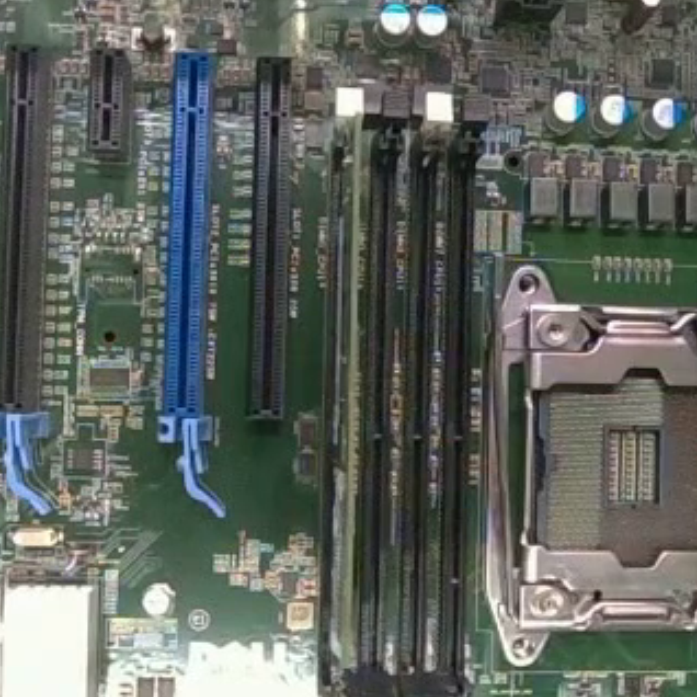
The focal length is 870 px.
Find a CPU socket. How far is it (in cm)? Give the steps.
Pixel: (632, 487)
Endpoints: (635, 308), (639, 628)
Size in pixels = √((639 − 635)² + (628 − 308)²) = 320 px
True size ≈ 8.3 cm
Depth = focal length × true size ÷ size in pixels = 870 × 8.3 ÷ 320 = 22.6 cm
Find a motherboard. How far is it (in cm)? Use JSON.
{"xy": [261, 307], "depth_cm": 22.1}
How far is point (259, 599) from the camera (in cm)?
22.0
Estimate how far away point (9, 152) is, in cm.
21.4
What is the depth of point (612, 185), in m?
0.226
